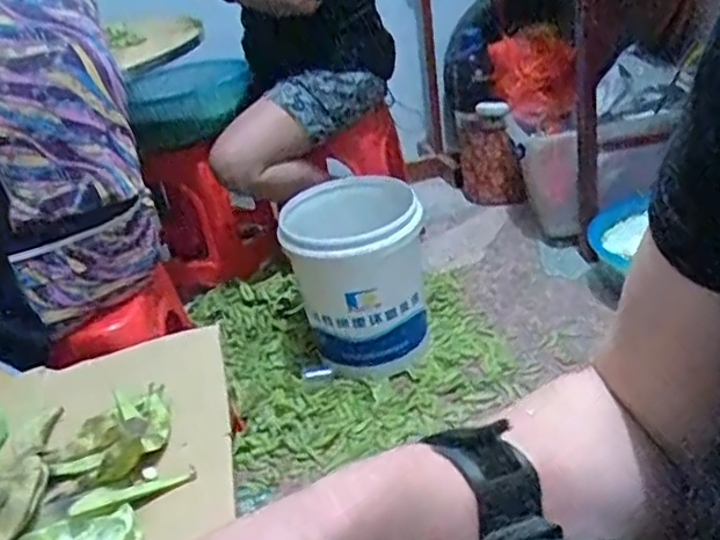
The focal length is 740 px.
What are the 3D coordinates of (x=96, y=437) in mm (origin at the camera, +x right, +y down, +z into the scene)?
(-144, 92, 407)

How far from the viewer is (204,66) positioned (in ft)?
5.576

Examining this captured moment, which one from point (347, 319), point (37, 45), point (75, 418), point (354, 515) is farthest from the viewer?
point (347, 319)

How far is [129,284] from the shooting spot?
1.141 metres

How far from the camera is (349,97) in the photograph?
1.810 meters

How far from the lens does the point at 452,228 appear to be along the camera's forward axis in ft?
7.181

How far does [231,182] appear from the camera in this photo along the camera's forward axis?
1787 millimetres

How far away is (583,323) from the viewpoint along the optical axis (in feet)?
5.438

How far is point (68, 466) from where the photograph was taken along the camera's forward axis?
0.396 meters

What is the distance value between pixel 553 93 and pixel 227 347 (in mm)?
1063

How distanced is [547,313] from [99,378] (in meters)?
1.376

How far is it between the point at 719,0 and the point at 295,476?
4.675ft

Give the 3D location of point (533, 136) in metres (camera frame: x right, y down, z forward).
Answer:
(0.449, -0.346, 1.926)

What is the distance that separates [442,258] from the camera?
202.0cm

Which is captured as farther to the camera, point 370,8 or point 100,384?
point 370,8

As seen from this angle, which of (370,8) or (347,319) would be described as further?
(370,8)

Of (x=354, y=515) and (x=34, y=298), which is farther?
(x=34, y=298)

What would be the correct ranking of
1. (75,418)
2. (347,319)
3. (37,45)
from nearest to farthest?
(75,418) → (37,45) → (347,319)

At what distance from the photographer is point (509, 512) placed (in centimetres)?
29.4

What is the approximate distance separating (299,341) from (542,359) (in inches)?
21.58

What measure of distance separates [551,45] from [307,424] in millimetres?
1462

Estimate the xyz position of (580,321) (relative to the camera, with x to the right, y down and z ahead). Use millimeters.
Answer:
(489, 115, 1658)

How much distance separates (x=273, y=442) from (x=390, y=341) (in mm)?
318
